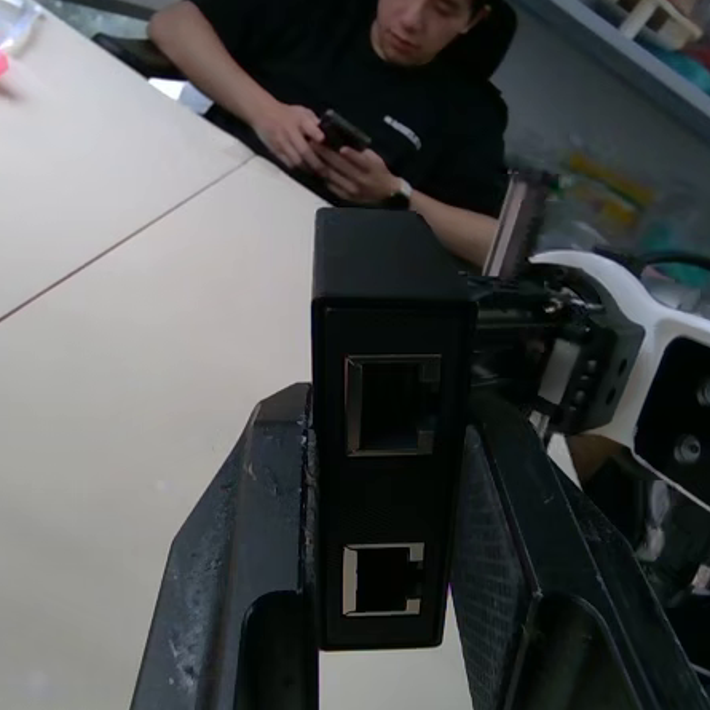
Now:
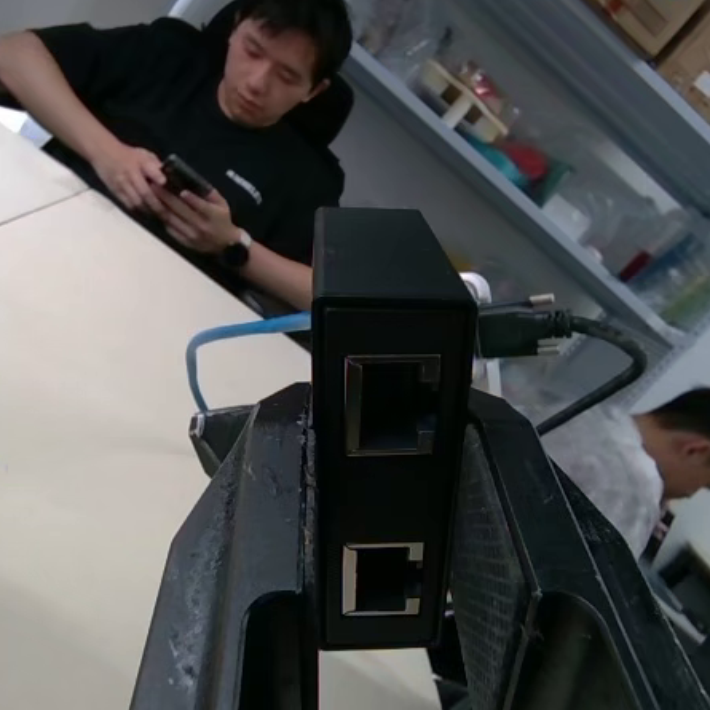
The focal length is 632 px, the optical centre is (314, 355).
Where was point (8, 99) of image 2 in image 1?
[172, 71]
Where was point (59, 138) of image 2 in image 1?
[220, 103]
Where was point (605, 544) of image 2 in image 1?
on the gripper
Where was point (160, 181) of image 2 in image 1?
[318, 137]
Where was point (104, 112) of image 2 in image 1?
[260, 71]
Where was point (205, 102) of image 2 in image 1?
[358, 47]
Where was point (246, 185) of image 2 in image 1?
[405, 131]
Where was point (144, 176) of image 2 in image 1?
[302, 134]
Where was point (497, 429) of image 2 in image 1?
on the gripper
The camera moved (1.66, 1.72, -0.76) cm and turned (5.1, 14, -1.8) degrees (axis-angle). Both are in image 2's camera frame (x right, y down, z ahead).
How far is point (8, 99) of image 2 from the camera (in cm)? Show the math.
Match in image 1: (172, 71)
Lens distortion: small
Corrected for the turn = (172, 71) rotated by (-5.1, -14, 1.8) degrees = (15, 108)
Shift in y = 108 - 99 = 9 px, too small to triangulate
Depth by eye ~ 88.9 cm
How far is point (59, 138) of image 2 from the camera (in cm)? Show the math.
Match in image 1: (220, 103)
Lens distortion: small
Corrected for the turn = (220, 103) rotated by (-5.1, -14, 1.8) degrees = (66, 147)
Shift in y = 147 - 138 = 9 px, too small to triangulate
Depth by eye ~ 89.2 cm
